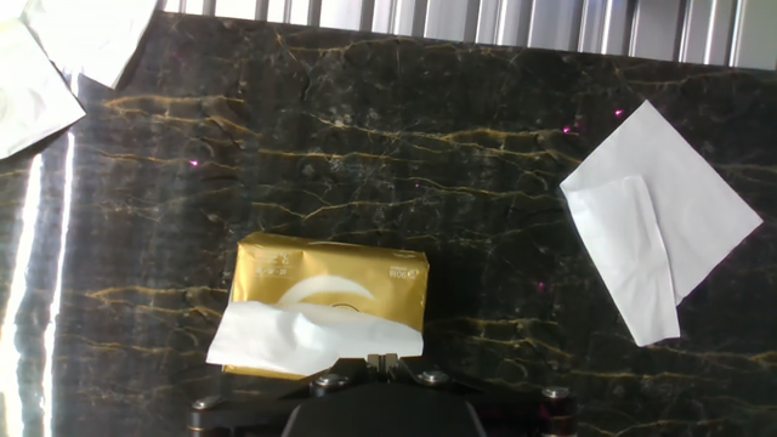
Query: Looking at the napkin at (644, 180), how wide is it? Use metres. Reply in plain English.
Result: 0.130 m or so.
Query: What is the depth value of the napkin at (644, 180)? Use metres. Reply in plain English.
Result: 0.423 m.
